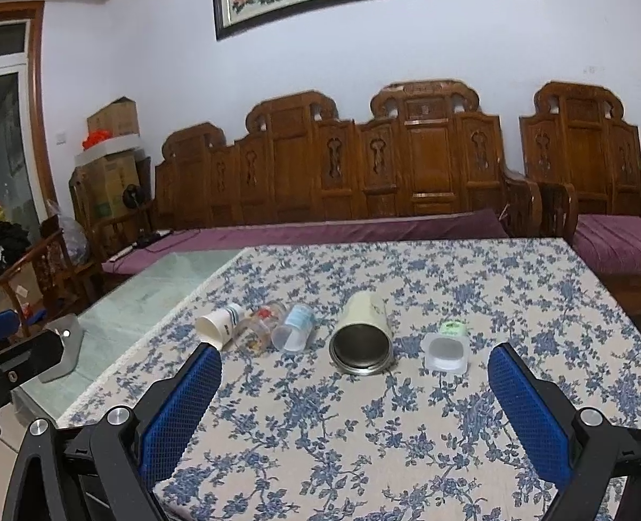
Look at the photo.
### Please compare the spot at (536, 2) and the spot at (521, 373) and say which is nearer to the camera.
the spot at (521, 373)

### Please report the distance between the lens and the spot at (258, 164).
around 174.7 cm

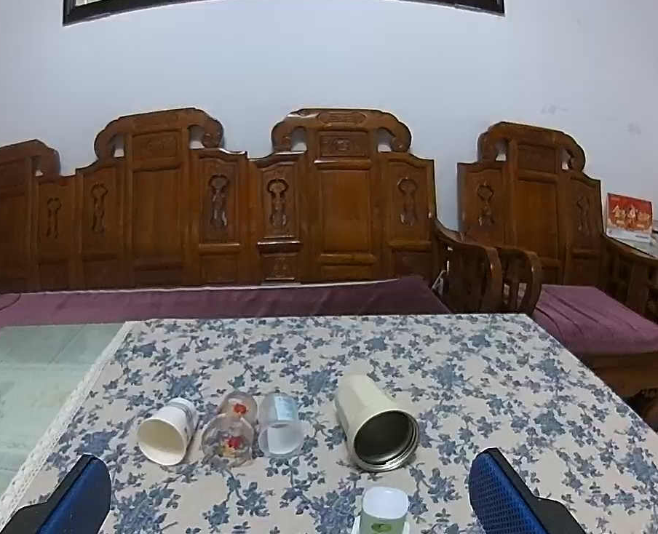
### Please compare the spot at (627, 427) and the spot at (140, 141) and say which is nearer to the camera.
the spot at (627, 427)

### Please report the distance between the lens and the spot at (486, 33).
around 161.4 cm

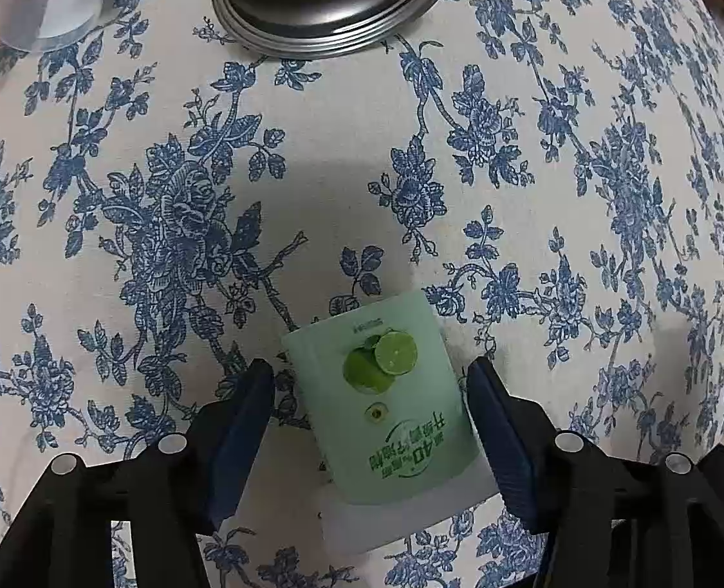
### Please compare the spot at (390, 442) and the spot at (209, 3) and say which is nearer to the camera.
the spot at (390, 442)

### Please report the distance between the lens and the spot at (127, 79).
around 13.2 cm

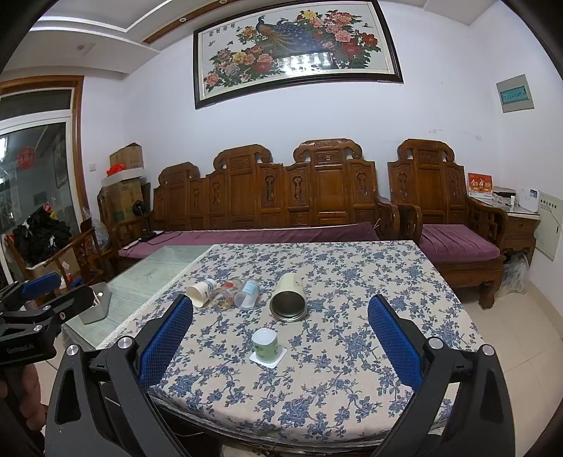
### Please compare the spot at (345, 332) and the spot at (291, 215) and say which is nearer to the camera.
the spot at (345, 332)

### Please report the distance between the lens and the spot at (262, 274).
around 76.9 cm

